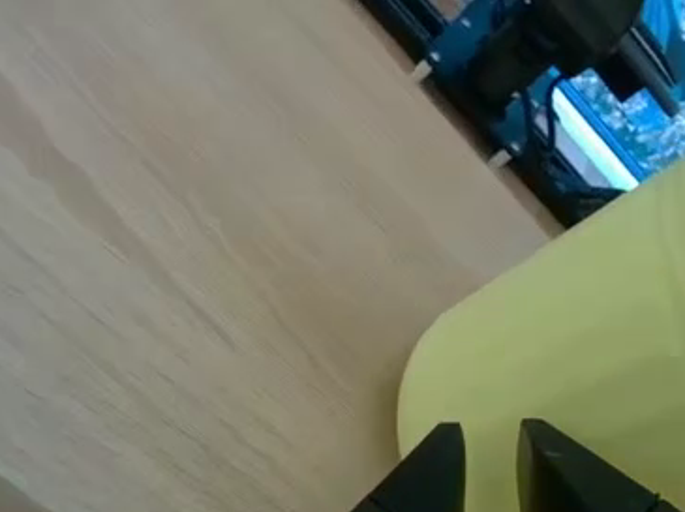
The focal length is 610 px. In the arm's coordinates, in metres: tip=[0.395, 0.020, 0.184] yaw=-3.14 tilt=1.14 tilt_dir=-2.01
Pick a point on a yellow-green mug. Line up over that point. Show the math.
Yellow-green mug: at (667, 336)
Spot straight below the gripper: (332, 510)
Gap right in the image ~ 0.012 m
Gap up in the image ~ 0.012 m
Image right, in the arm's axes = (cos(yaw), sin(yaw)) = (cos(-3.14), sin(-3.14)) = (-1.000, -0.002)
Image up, in the arm's axes = (-sin(yaw), cos(yaw)) = (0.002, -1.000)
Move = gap right * image right + gap up * image up = 0.012 * (-1.000, -0.002) + 0.012 * (0.002, -1.000) = (-0.012, -0.012) m
Target = tip + move = (0.395, 0.020) + (-0.012, -0.012) = (0.383, 0.008) m
Distance to move = sqrt((-0.012)**2 + (-0.012)**2) = 0.017 m
Lined up before the move (within 0.02 m)? 0.017 < 0.02, so yes
